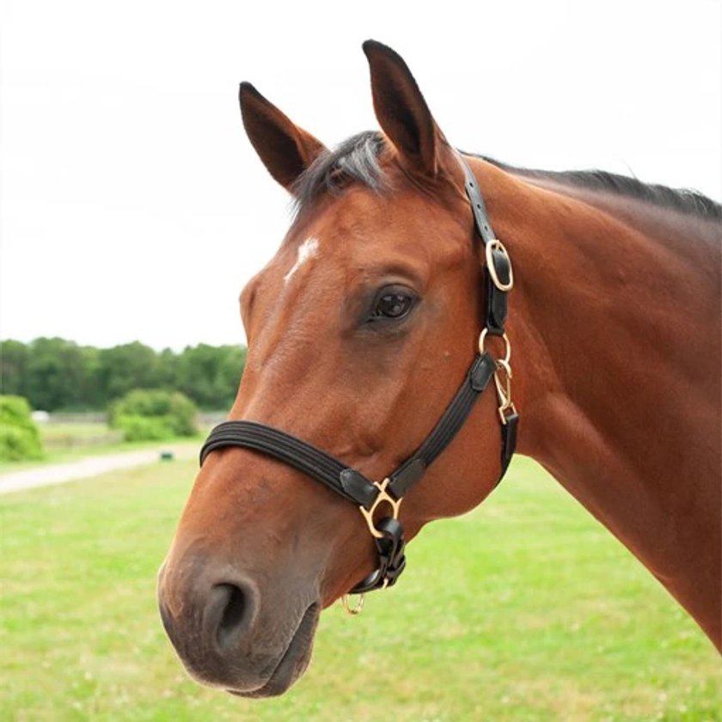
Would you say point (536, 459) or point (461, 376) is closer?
point (461, 376)

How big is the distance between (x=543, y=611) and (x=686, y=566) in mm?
7944

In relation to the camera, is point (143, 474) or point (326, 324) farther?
point (143, 474)

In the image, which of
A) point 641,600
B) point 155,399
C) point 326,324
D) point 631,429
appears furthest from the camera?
point 155,399

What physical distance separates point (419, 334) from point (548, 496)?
73.6 ft

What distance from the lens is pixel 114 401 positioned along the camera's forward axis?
241ft

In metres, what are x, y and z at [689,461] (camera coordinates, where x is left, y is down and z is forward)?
(-1.12, 0.34, 2.67)

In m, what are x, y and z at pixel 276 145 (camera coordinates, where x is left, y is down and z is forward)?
(0.30, -0.77, 2.81)

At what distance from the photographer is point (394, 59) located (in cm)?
226

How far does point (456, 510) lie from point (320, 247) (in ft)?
2.96

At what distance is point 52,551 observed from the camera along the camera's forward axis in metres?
15.3

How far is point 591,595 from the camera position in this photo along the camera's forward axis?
10.9m

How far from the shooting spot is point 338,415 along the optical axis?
7.01 feet

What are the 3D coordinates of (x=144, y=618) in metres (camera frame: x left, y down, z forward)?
(2.88, 3.43, 10.43)

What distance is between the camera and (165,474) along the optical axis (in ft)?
108

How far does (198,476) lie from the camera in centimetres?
217

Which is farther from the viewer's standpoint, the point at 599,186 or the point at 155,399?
the point at 155,399

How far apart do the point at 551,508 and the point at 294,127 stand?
19.1 metres

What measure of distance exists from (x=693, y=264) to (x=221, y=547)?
6.48ft

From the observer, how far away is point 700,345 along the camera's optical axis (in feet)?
9.01

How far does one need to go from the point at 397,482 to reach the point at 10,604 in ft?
35.1

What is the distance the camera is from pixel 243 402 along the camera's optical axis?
85.6 inches

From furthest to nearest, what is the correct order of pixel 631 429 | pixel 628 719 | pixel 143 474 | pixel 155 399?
pixel 155 399 → pixel 143 474 → pixel 628 719 → pixel 631 429
